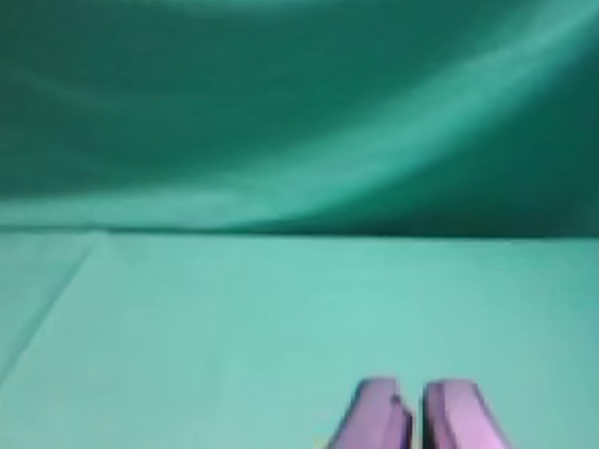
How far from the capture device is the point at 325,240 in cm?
84.8

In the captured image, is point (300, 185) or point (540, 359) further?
point (300, 185)

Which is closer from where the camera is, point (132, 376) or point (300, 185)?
point (132, 376)

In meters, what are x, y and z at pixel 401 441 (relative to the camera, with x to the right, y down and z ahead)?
(0.010, 0.021, 0.099)

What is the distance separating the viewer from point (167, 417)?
26.29 inches

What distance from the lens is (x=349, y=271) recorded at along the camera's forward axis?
2.636 ft

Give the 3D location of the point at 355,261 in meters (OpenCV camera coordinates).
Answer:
(0.045, 0.030, 0.815)

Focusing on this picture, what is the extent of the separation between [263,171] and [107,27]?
173 millimetres

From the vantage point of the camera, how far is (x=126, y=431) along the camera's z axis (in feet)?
2.16

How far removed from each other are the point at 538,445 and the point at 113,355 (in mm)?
300

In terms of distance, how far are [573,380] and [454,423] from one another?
0.59 m

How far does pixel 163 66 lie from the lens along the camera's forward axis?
84.4 cm

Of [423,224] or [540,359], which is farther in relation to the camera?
[423,224]

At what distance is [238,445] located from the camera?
0.64 m

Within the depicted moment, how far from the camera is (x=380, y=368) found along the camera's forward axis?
2.277 ft

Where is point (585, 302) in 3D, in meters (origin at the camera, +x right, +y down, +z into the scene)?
(0.214, 0.059, 0.742)

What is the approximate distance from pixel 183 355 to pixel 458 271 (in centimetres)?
22.2

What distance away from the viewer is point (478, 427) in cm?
10.1

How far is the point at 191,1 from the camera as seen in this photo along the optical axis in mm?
814

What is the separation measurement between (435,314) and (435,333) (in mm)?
23

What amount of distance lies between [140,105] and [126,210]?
3.77 inches
